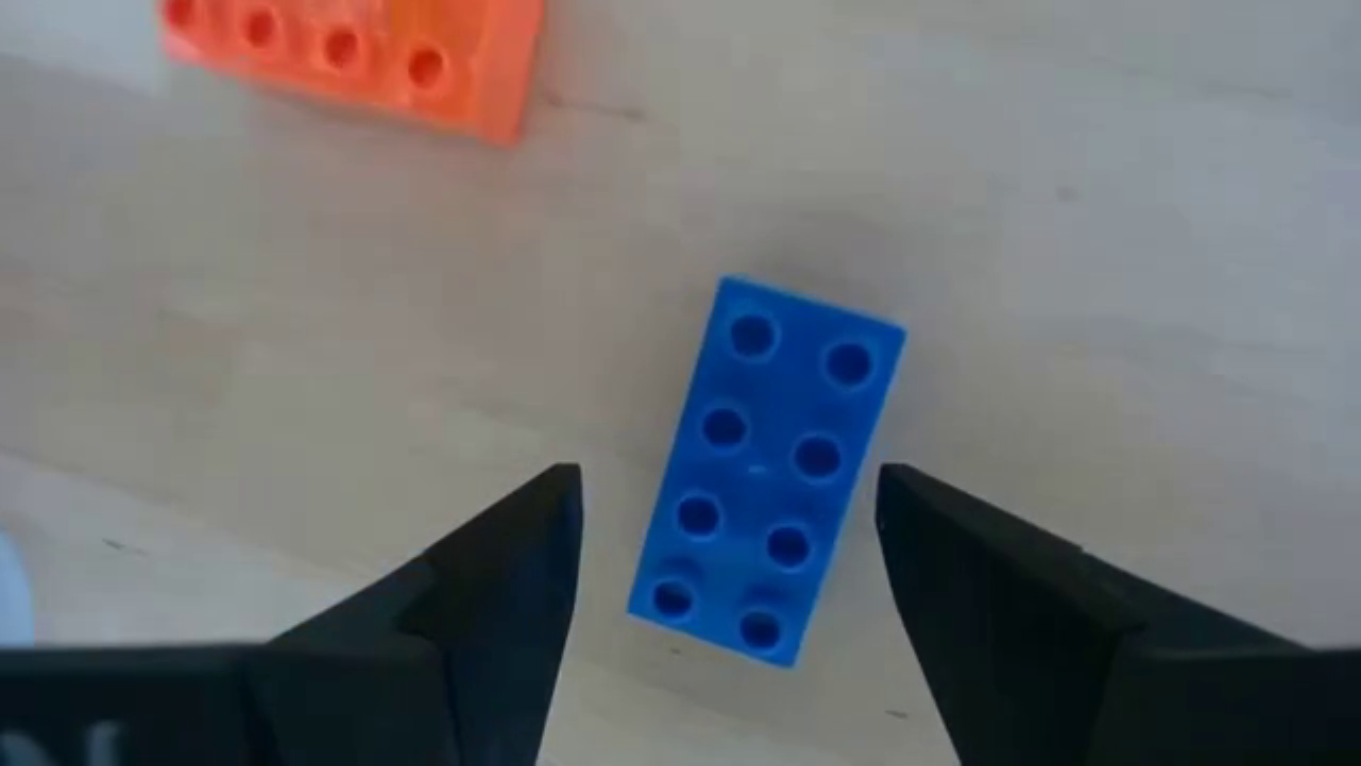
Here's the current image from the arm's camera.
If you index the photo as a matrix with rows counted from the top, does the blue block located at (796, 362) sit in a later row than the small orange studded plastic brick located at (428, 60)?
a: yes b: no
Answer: a
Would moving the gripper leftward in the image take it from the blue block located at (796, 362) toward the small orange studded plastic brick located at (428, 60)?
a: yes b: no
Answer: a
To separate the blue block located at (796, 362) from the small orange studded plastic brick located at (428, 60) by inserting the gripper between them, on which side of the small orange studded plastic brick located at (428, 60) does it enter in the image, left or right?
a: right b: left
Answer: a
